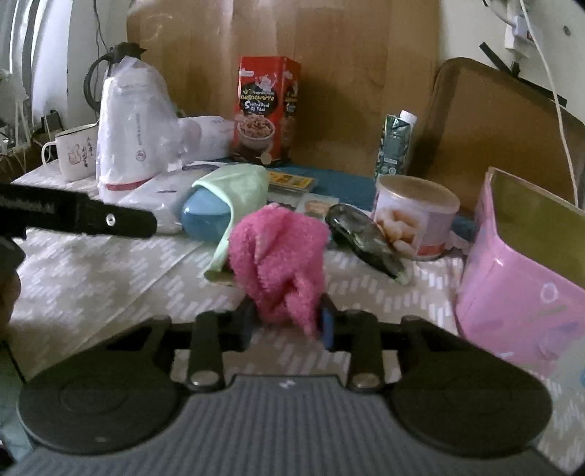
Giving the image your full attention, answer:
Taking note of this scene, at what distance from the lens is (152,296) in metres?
0.17

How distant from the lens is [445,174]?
1.403 feet

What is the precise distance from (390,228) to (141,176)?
275 millimetres

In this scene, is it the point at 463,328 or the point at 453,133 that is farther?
the point at 453,133

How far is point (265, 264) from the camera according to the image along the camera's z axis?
4.98 inches

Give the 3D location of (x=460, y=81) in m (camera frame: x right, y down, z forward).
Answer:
(0.306, -0.269, 0.347)

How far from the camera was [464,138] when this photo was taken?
0.38 meters

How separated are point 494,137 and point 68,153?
729 mm

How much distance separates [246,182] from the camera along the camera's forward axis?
0.25m

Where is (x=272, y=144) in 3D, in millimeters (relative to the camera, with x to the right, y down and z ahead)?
(-21, -151, 436)

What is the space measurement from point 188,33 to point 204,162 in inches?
15.55

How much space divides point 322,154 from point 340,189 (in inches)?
6.49

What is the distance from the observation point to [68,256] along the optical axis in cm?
19.4

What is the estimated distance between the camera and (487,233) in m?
0.15

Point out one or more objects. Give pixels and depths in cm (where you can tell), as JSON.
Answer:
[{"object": "pale green cloth", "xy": [238, 182], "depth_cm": 25.1}, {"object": "open pink box", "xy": [519, 289]}, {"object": "blue case", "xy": [205, 216], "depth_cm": 21.2}, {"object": "snack can", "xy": [415, 216], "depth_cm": 21.3}, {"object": "patterned tablecloth", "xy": [91, 271], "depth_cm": 18.3}, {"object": "fluffy pink cloth", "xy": [279, 252], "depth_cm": 12.8}]

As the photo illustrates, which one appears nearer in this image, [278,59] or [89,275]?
[89,275]

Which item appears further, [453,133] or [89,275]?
[453,133]

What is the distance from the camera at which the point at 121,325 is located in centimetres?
14.5
